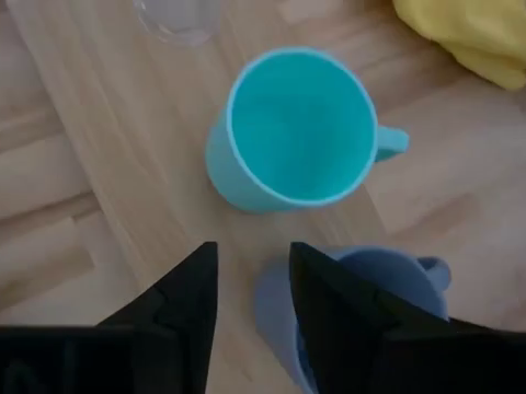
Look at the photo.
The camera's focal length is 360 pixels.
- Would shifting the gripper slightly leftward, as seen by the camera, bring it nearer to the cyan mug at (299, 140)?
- No.
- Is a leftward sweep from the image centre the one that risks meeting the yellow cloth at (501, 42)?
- No.
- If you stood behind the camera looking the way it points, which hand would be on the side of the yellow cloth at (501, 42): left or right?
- Right.
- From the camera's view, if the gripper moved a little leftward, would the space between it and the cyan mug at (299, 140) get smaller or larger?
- Larger.
